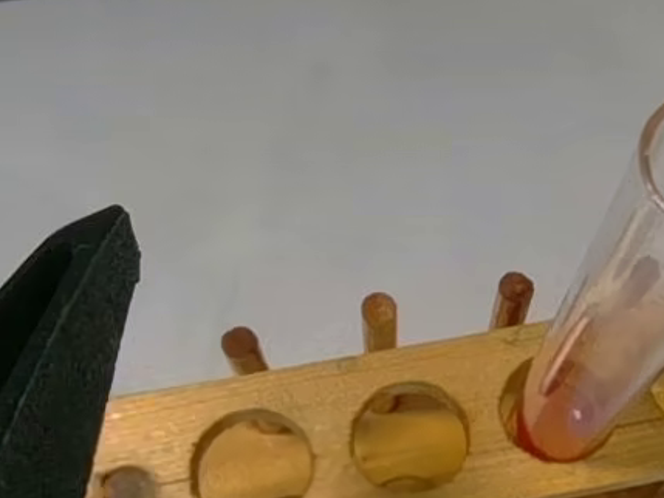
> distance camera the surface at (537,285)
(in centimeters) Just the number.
29.9
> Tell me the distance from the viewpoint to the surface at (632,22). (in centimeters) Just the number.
34.3
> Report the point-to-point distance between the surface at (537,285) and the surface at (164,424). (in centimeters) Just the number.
14.3
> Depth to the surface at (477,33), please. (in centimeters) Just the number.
34.6
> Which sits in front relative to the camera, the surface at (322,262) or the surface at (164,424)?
surface at (164,424)
